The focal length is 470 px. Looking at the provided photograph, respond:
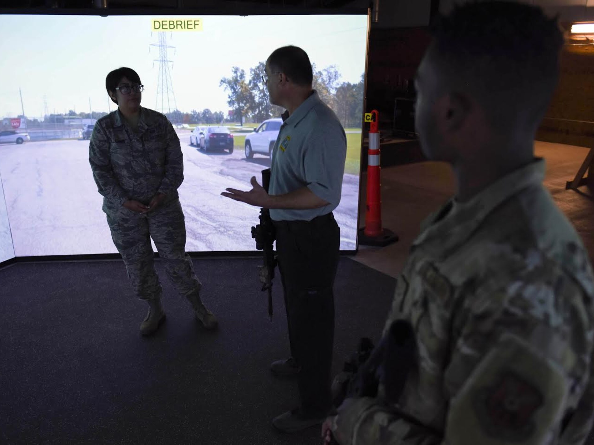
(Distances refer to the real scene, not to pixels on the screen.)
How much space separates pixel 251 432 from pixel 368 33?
2761mm

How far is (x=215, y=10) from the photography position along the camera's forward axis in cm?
331

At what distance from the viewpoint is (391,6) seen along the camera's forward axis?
11.3m

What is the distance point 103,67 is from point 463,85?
11.0ft

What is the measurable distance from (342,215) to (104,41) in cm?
222

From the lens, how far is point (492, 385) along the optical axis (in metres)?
0.53

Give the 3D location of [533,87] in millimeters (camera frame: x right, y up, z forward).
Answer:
(300, 171, 590)

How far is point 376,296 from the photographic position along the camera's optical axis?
3324 millimetres

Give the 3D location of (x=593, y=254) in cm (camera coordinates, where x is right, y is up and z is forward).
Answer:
(260, -28, 408)

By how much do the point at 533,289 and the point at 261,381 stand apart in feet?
6.90

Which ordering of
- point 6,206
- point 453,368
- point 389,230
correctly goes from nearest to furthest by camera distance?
point 453,368
point 6,206
point 389,230

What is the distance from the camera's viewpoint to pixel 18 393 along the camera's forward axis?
236 cm

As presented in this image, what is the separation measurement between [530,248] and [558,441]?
1.09 ft

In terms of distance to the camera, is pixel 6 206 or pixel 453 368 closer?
pixel 453 368

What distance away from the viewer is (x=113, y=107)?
3526 mm

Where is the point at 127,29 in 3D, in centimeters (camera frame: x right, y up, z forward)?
(-120, 137, 330)

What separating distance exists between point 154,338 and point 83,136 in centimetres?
174

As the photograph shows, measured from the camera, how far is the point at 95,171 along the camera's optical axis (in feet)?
8.60

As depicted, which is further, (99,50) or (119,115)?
(99,50)

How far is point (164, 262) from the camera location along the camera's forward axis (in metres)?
2.84

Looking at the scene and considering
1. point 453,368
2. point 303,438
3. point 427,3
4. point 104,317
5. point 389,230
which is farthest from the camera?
point 427,3

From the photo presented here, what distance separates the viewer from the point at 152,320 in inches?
114

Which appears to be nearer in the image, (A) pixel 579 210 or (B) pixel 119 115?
(B) pixel 119 115
